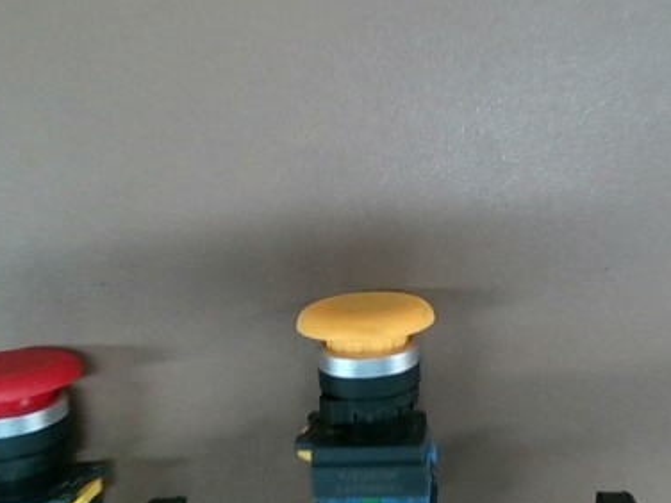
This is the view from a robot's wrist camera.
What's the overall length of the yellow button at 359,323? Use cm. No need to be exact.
4 cm
